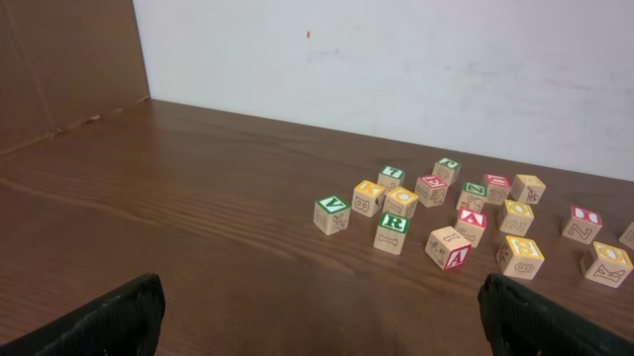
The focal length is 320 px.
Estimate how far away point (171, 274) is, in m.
0.301
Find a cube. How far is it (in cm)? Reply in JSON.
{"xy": [606, 263], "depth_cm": 32.3}
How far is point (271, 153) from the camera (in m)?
0.525
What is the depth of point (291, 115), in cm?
64.7
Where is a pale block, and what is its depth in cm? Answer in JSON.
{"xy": [331, 219], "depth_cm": 35.5}
